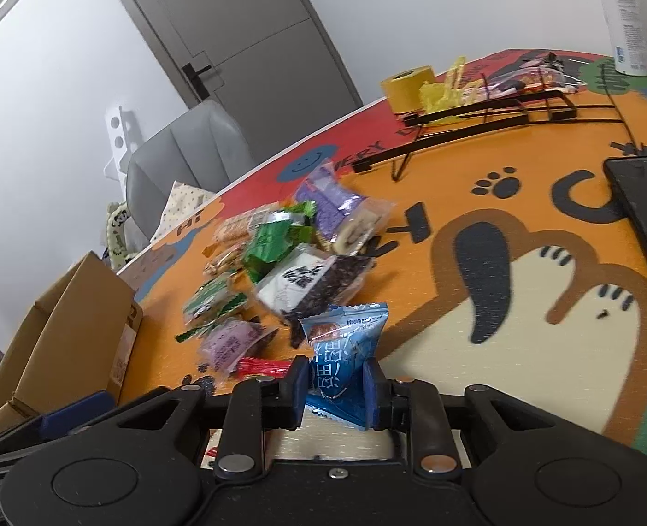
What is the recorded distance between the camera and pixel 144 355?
0.987ft

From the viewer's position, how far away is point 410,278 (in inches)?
8.31

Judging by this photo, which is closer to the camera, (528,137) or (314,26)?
(528,137)

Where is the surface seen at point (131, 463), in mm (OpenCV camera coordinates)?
(-37, 37, 49)

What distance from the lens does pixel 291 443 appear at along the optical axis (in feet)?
0.53

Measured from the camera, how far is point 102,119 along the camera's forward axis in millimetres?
1516

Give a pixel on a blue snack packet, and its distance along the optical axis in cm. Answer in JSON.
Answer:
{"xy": [345, 347], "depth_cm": 13.6}

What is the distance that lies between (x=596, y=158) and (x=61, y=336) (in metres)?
0.47

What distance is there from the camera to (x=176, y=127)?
1.01 metres

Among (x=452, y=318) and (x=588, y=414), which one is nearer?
(x=588, y=414)

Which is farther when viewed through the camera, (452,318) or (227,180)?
(227,180)

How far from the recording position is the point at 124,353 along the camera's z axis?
298 mm

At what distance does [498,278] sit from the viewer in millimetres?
177

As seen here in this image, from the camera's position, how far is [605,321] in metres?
0.12

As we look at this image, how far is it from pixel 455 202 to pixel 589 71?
0.38 meters

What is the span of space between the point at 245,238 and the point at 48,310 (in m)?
0.30

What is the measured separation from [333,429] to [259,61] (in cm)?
192.9

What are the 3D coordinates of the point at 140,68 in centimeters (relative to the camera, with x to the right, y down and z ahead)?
(-99.6, -106.1, 146.2)
